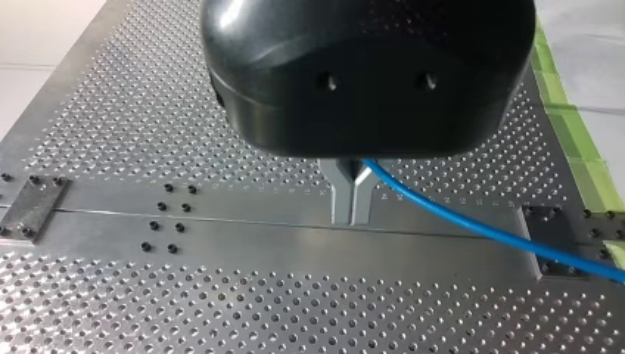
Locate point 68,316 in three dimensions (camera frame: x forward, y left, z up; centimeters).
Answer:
(46.1, 25.5, -12.9)

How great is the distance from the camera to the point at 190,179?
0.587m

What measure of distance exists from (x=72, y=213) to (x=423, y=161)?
0.455 metres

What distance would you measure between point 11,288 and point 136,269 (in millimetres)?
129

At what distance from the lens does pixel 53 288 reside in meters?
0.483

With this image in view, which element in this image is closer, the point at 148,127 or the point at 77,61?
the point at 148,127

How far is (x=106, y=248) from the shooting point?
515 millimetres

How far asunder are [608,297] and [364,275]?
263mm

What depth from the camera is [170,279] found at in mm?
494

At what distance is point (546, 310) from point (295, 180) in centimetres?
32.5

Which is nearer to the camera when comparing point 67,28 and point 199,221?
point 199,221

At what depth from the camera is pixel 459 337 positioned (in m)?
0.455

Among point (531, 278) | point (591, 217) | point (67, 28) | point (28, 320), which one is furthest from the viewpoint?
point (67, 28)

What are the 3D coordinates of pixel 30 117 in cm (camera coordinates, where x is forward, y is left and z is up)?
(65.8, 42.1, 10.8)

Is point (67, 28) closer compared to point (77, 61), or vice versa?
point (77, 61)

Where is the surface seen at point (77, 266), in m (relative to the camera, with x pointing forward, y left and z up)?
(0.499, 0.267, -0.084)

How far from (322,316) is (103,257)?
0.255 meters

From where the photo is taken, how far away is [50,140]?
628mm

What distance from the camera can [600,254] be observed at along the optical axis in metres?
0.520

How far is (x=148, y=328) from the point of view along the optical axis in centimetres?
45.5

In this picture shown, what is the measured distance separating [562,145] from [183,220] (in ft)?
1.741

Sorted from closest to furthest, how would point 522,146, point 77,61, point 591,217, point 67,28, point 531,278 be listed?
point 531,278 < point 591,217 < point 522,146 < point 77,61 < point 67,28

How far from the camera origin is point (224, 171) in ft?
1.955
